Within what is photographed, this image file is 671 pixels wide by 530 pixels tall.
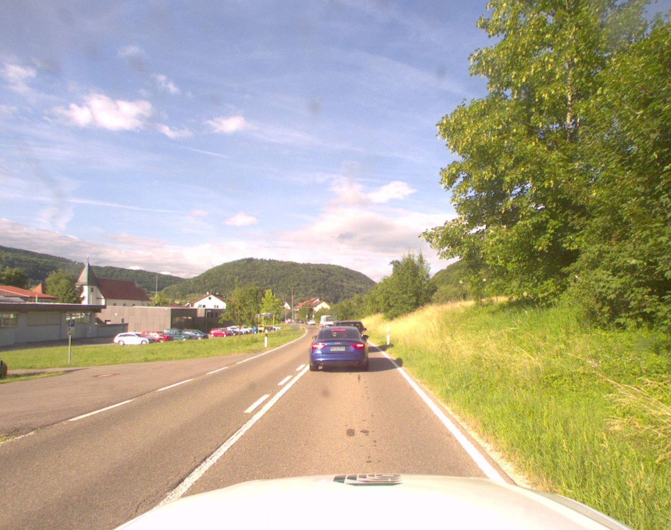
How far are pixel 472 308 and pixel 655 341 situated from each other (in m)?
19.3

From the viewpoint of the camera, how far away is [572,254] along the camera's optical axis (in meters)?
13.7

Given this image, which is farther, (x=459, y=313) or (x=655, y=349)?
(x=459, y=313)

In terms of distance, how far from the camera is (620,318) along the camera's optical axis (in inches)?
357

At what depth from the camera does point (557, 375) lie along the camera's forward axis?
764 cm

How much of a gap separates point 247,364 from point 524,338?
9403mm

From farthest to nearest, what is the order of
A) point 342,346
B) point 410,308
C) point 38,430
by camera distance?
point 410,308
point 342,346
point 38,430

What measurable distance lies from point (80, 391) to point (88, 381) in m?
2.82

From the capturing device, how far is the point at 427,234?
16127 mm

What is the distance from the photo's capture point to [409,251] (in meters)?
46.1

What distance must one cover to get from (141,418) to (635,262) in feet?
30.4

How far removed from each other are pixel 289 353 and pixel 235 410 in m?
13.1

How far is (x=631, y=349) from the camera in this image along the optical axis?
7.80 metres

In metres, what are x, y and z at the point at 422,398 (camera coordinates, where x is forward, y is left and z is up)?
(7.56, -1.71, -2.55)

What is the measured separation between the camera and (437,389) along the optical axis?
26.8 ft

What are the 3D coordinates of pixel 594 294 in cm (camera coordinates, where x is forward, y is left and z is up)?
(942, -624, -68)

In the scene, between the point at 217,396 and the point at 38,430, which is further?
the point at 217,396

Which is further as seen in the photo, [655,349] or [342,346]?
[342,346]

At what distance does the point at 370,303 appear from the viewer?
3017 inches

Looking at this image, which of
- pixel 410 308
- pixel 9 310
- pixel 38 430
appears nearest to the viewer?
pixel 38 430

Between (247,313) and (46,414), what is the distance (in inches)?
2038

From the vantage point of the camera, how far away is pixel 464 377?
8.30m

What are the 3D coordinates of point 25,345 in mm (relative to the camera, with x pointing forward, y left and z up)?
(48426, 35210, -9321)
